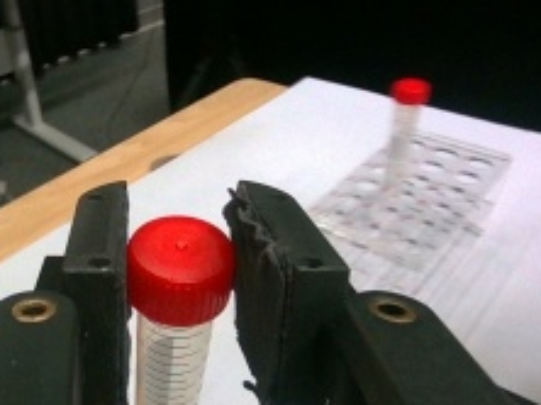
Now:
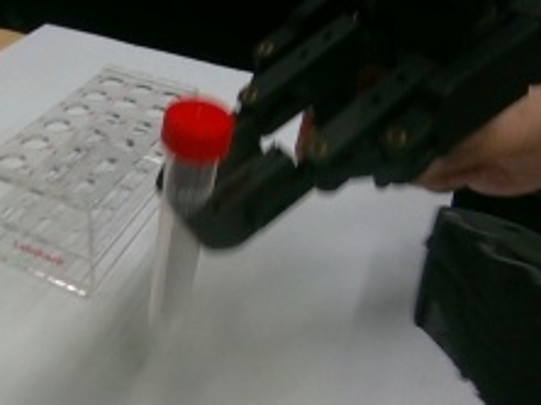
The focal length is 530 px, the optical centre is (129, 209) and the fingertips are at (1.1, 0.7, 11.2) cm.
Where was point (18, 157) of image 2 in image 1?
[336, 212]
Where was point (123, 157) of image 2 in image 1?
[440, 220]
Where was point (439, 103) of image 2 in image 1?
out of view
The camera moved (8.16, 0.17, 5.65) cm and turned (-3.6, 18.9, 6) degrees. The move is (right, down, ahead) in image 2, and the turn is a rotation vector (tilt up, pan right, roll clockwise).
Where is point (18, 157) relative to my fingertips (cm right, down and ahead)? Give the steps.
Match in image 1: (336, 212)
Lens distortion: small
With the camera's turn undone = (336, 212) rotated by (3.6, -18.9, -6) degrees = (150, 168)
Shift in x = 150 - 18 = 132 px
Pixels from centre = 150 - 129 = 21 px
Depth = (focal length * move right - pixels from centre * move ahead) / shift = (530 * 8.16 - 21 * 5.65) / 132 = (4324.8 - 118.65) / 132 = 4206.15 / 132 = 31.9 cm
Right of the camera = (x - centre x) * depth / focal length = (18 - 129) * 31.9 / 530 = -6.7 cm
Down from the camera = (y - centre y) * depth / focal length = (157 - 209) * 31.9 / 530 = -3.1 cm
Offset = (right, down, depth) - fingertips = (-6.7, -3.1, 31.9) - (1.1, 0.7, 11.2) = (-7.8, -3.8, 20.7) cm
Between the fingers? no
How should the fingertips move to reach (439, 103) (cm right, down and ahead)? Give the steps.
Match in image 1: out of view, so can't triangulate
Depth by eye ≈ 15.5 cm
Right of the camera = (x - centre x) * depth / focal length = (439 - 129) * 15.5 / 530 = 9.1 cm
Down from the camera = (y - centre y) * depth / focal length = (103 - 209) * 15.5 / 530 = -3.1 cm
Offset = (right, down, depth) - fingertips = (9.1, -3.1, 15.5) - (1.1, 0.7, 11.2) = (8.0, -3.8, 4.3) cm
Between the fingers? no
